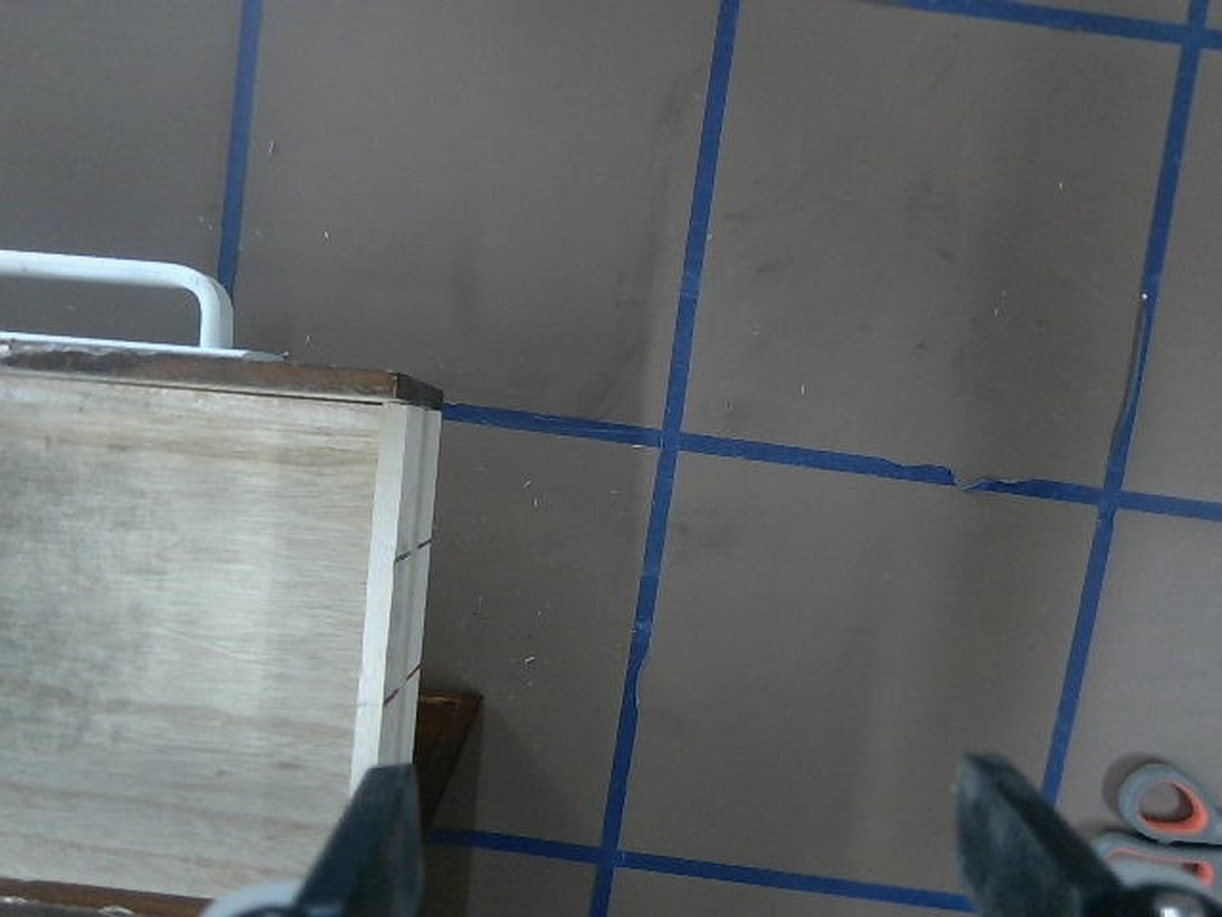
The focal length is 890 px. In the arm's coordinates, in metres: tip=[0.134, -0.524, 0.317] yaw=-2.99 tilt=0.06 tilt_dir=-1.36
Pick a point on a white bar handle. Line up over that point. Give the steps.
White bar handle: pixel (41, 266)
Spot straight below the gripper: (645, 541)
Error right in the picture ≈ -0.231 m
Error up in the picture ≈ 0.129 m
Picture right, in the arm's axes = (cos(yaw), sin(yaw)) = (cos(-2.99), sin(-2.99)) = (-0.989, -0.151)
Picture up, in the arm's axes = (-sin(yaw), cos(yaw)) = (0.151, -0.989)
Move = error right × picture right + error up × picture up = -0.231 × (-0.989, -0.151) + 0.129 × (0.151, -0.989) = (0.248, -0.093) m
Goal = tip + move = (0.134, -0.524) + (0.248, -0.093) = (0.382, -0.617) m
Distance to move = √(0.248² + (-0.093)²) = 0.265 m
Already lined up (within 0.02 m)? 0.265 ≥ 0.02, so no
